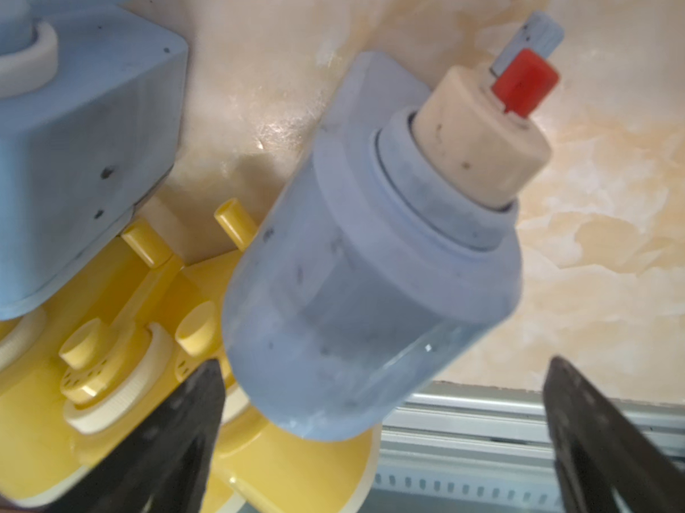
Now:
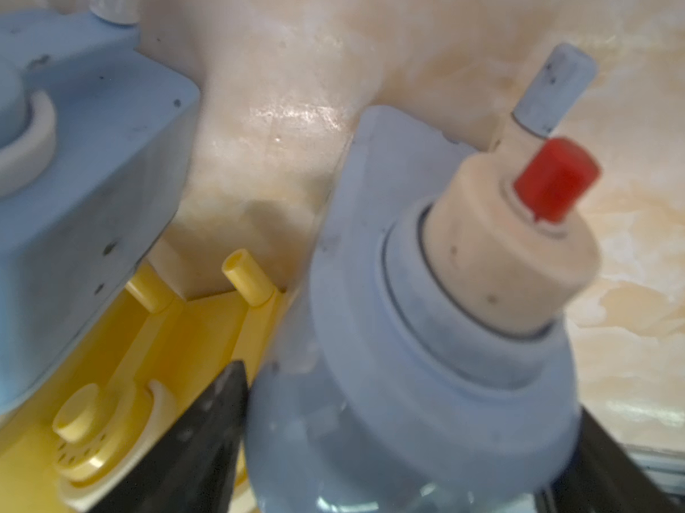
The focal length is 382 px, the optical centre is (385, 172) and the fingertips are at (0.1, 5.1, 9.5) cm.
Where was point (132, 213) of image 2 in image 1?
[127, 144]
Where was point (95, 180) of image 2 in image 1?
[92, 95]
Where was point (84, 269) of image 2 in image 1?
[85, 185]
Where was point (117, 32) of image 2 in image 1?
out of view
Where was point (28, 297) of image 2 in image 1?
[35, 190]
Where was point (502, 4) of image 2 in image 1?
out of view
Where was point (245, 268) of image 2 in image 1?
[235, 213]
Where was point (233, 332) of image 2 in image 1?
[225, 282]
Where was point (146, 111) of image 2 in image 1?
[138, 53]
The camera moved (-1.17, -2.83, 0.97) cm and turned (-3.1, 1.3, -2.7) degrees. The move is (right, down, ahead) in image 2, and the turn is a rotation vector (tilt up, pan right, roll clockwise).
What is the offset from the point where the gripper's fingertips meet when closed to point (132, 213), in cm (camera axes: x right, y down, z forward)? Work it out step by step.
Same point in image 1: (127, 144)
Lens distortion: small
Without the rotation = (127, 144) rotated by (3.1, -1.3, 2.7) degrees = (115, 110)
Disparity in y = 110 - 213 = -103 px
Pixels from centre = 110 - 172 = -62 px
Depth = (focal length * move down - pixels from centre * move ahead) / disparity = (382 * (-2.83) - (-62) * 0.97) / (-103) = (-1081.06 - (-60.14)) / (-103) = -1020.92 / (-103) = 9.9 cm
Right of the camera = (x - centre x) * depth / focal length = (132 - 385) * 9.9 / 382 = -6.6 cm
Down from the camera = (y - centre y) * depth / focal length = (213 - 172) * 9.9 / 382 = 1.1 cm
From the fingertips = (right, down, depth) - fingertips = (-6.6, 1.1, 9.9) - (0.1, 5.1, 9.5) = (-6.7, -4.0, 0.4) cm
Between the fingers? no
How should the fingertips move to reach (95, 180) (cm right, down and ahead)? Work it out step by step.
Same point in image 1: (92, 95)
Lens distortion: small
Without the rotation = (92, 95) rotated by (3.1, -1.3, 2.7) degrees = (78, 57)
Disparity in y = 57 - 180 = -123 px
Pixels from centre = 57 - 172 = -115 px
Depth = (focal length * move down - pixels from centre * move ahead) / disparity = (382 * (-2.83) - (-115) * 0.97) / (-123) = (-1081.06 - (-111.55)) / (-123) = -969.51 / (-123) = 7.9 cm
Right of the camera = (x - centre x) * depth / focal length = (95 - 385) * 7.9 / 382 = -6.0 cm
Down from the camera = (y - centre y) * depth / focal length = (180 - 172) * 7.9 / 382 = 0.2 cm
From the fingertips = (right, down, depth) - fingertips = (-6.0, 0.2, 7.9) - (0.1, 5.1, 9.5) = (-6.1, -4.9, -1.6) cm
Between the fingers? no
